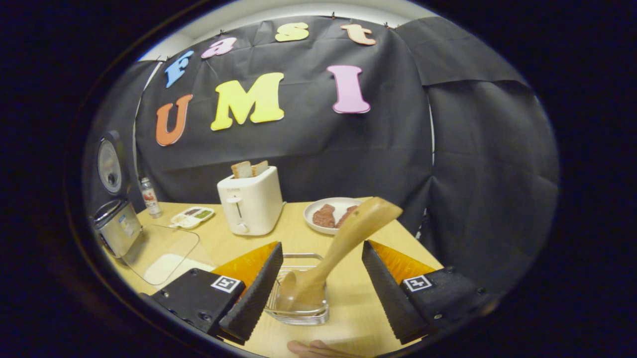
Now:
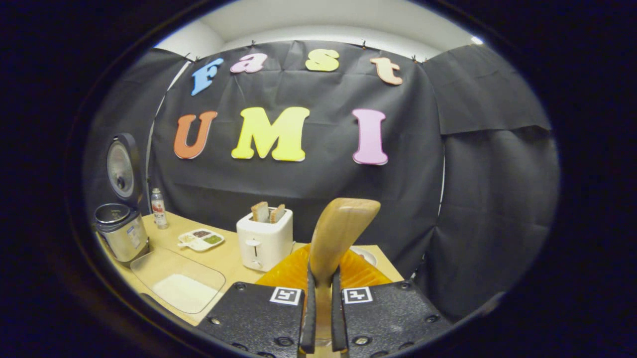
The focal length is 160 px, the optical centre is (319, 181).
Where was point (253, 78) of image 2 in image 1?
[224, 58]
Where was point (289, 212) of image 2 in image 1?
[273, 167]
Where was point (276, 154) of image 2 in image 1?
[255, 117]
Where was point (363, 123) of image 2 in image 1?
[339, 77]
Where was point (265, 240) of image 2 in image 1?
[246, 195]
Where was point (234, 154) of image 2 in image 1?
[213, 127]
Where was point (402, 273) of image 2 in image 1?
[409, 229]
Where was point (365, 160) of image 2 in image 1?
[346, 109]
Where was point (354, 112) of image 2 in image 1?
[329, 68]
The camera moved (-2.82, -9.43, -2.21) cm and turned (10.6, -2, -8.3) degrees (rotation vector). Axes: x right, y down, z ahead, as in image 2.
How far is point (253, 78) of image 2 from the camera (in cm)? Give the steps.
In image 1: (224, 58)
Lens distortion: too large to triangulate
Depth by eye ≈ 66.5 cm
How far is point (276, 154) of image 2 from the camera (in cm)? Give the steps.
In image 1: (255, 117)
Lens distortion: too large to triangulate
Depth by eye ≈ 68.3 cm
